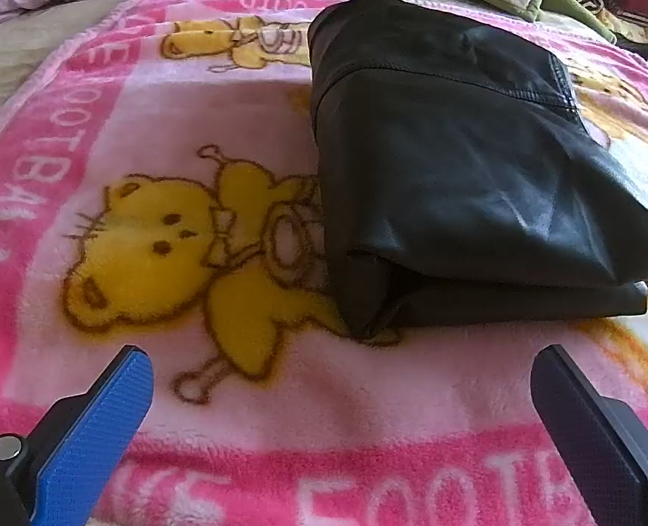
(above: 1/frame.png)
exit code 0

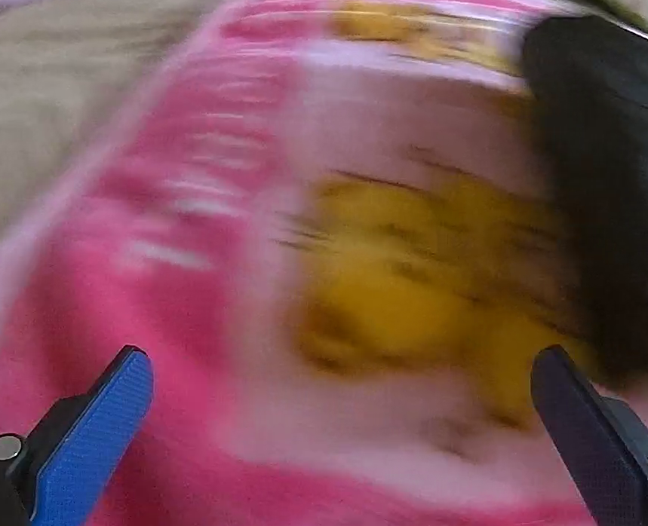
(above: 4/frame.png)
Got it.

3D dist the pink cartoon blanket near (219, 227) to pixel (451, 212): 14 cm
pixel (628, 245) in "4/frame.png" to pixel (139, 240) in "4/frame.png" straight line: 25 cm
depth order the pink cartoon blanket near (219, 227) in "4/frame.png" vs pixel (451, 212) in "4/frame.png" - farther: pixel (451, 212) in "4/frame.png"
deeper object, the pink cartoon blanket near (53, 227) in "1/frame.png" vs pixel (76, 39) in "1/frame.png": pixel (76, 39) in "1/frame.png"
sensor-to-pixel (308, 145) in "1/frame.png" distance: 36 cm
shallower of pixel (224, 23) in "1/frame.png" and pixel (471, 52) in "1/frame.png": pixel (471, 52) in "1/frame.png"
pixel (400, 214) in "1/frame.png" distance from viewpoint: 21 cm
